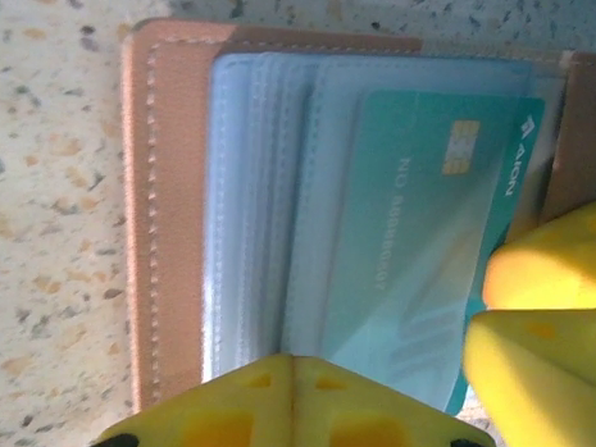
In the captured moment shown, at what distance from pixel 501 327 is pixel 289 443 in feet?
0.163

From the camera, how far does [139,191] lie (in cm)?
7.8

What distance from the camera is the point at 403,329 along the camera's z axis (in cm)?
10.9

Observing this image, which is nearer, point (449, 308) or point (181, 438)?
point (181, 438)

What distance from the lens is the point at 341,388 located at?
0.078m

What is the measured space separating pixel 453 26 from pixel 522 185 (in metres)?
0.039

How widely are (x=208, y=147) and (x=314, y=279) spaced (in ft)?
0.104

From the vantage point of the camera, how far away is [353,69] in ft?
0.266

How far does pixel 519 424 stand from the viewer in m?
0.090

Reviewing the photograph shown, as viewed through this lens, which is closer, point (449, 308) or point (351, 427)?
point (351, 427)

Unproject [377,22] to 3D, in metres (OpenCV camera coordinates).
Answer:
(0.015, -0.039, 0.096)

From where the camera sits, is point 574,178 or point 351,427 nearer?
point 351,427

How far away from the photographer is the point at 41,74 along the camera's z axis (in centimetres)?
6.9

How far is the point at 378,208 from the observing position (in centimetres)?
9.3

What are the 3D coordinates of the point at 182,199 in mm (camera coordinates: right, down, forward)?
(-19, -4, 80)

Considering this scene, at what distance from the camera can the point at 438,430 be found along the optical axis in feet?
0.216

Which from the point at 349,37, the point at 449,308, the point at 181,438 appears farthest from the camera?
the point at 449,308

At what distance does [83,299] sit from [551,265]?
0.320 feet

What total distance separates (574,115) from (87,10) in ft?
0.350

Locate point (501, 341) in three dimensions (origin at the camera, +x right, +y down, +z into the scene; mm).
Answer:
(37, 21, 91)

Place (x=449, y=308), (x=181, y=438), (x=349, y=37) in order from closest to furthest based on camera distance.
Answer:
(x=181, y=438)
(x=349, y=37)
(x=449, y=308)

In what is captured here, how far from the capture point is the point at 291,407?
7.2 cm
